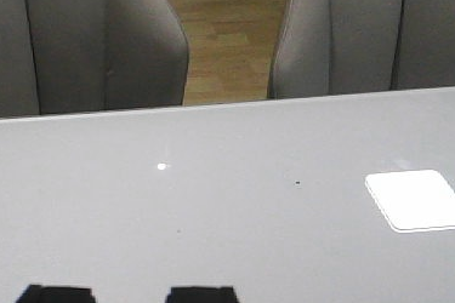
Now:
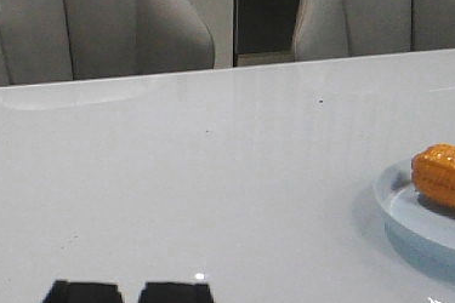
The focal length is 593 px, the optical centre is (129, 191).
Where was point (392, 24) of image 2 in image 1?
[379, 32]
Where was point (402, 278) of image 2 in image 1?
out of view
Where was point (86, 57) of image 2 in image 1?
[49, 47]
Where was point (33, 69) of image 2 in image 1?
out of view
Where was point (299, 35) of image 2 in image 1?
[280, 55]
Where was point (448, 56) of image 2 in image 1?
[433, 102]
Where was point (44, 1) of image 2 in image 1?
out of view
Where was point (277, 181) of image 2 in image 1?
out of view
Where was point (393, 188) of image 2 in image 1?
out of view
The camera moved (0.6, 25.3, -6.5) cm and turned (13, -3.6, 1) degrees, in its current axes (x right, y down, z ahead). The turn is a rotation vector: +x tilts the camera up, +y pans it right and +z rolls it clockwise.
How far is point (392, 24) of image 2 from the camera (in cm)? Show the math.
Match in image 1: (379, 32)
Lens distortion: small
Corrected for the turn = (379, 32) rotated by (-13, 3.6, -1) degrees = (413, 163)
Disparity in y = 163 - 24 = 139 px
Pixels from centre = 163 - 191 = -28 px
Depth = (focal length * move down - pixels from centre * move ahead) / disparity = (593 * 25.3 - (-28) * (-6.5)) / 139 = (15002.9 - 182) / 139 = 14820.9 / 139 = 106.6 cm
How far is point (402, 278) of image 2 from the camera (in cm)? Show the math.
Match in image 1: out of view, so can't triangulate
Depth by eye ~ 40.9 cm
